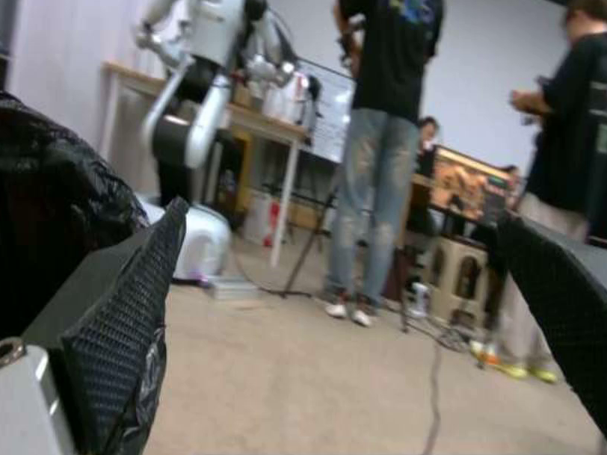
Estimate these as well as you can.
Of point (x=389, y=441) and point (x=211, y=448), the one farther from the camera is point (x=389, y=441).
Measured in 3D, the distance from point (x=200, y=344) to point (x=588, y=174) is 171 cm.
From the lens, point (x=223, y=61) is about 171 cm away.
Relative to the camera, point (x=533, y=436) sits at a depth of 121 cm.
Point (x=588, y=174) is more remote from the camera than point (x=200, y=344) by 45 cm.
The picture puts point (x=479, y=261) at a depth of 209 cm.
